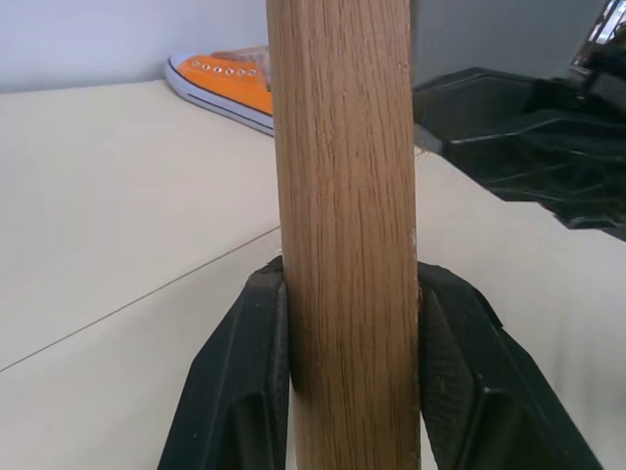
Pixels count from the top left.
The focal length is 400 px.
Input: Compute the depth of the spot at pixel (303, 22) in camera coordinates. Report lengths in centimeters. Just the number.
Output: 8.0
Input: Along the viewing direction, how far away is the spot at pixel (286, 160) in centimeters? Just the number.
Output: 8.6
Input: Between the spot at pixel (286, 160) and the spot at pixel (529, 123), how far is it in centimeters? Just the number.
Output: 6.9
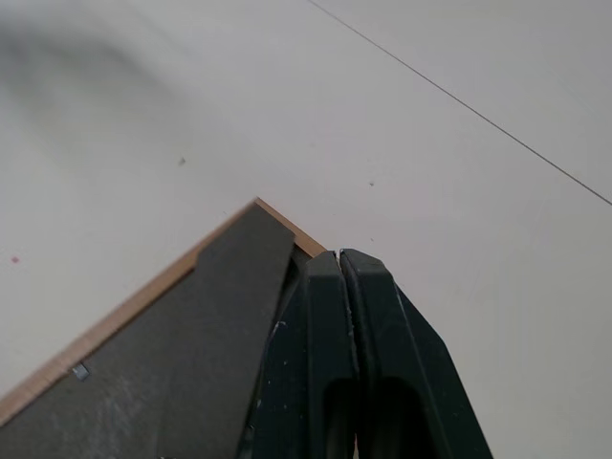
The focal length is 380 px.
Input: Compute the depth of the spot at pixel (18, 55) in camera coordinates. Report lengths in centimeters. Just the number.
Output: 30.4
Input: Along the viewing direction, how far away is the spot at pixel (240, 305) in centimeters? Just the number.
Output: 15.1
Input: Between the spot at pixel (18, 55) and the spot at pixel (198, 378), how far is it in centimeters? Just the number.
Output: 32.7
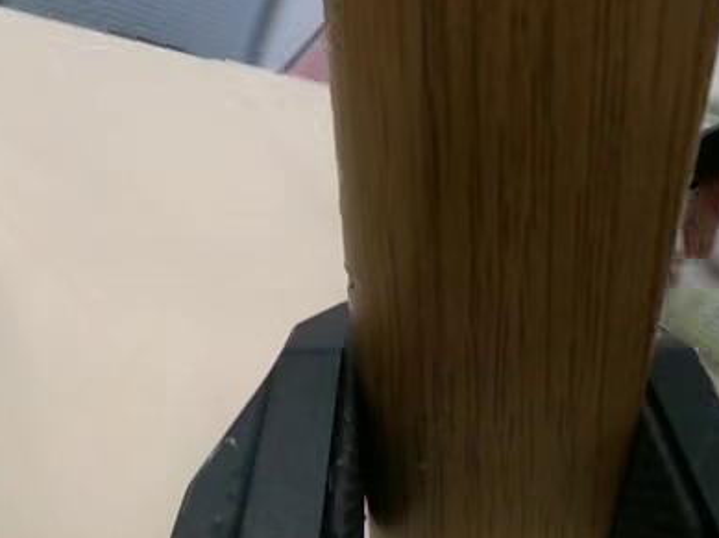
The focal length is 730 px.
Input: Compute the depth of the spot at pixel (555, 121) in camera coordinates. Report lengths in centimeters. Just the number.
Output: 5.5
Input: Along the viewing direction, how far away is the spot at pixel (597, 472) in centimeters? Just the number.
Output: 7.2
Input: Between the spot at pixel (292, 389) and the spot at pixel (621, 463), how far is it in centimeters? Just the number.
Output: 3.4
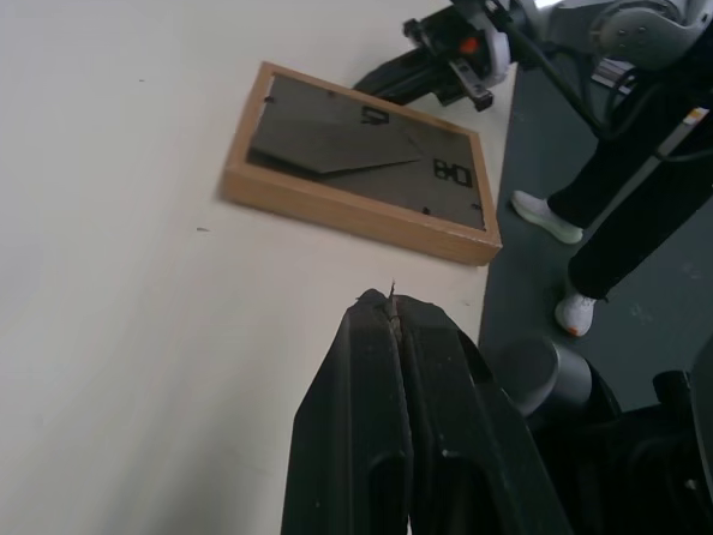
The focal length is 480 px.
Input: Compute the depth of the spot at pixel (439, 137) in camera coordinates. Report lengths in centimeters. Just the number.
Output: 32.9
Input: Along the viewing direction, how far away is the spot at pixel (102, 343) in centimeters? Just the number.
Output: 18.7
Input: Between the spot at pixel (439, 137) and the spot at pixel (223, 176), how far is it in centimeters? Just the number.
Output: 15.7
